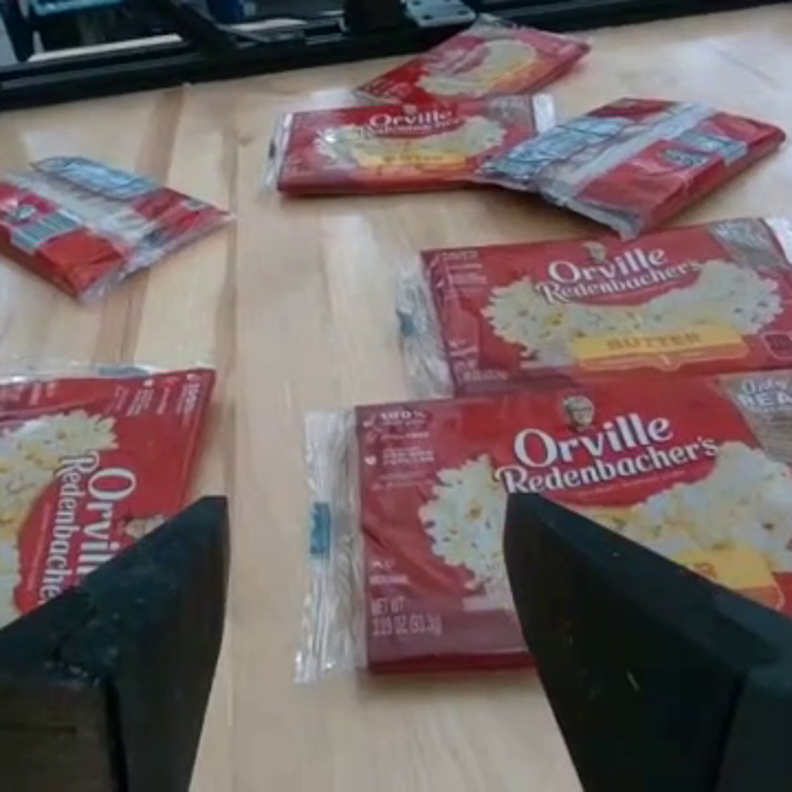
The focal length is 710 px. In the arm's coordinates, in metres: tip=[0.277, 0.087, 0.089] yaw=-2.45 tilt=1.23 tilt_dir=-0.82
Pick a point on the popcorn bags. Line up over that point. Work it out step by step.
Popcorn bags: pixel (645, 507)
Going straight down, the gripper lands at: (404, 788)
Gap right in the image ≈ 0.081 m
Gap up in the image ≈ 0.072 m
Image right, in the arm's axes = (cos(yaw), sin(yaw)) = (cos(-2.45), sin(-2.45)) = (-0.770, -0.638)
Image up, in the arm's axes = (-sin(yaw), cos(yaw)) = (0.638, -0.770)
Move = gap right * image right + gap up * image up = 0.081 * (-0.770, -0.638) + 0.072 * (0.638, -0.770) = (-0.016, -0.107) m
Goal = tip + move = (0.277, 0.087) + (-0.016, -0.107) = (0.261, -0.020) m
Length of the move = sqrt((-0.016)^2 + (-0.107)^2) = 0.108 m
Lined up before the move (within 0.02 m)? 0.108 >= 0.02, so no
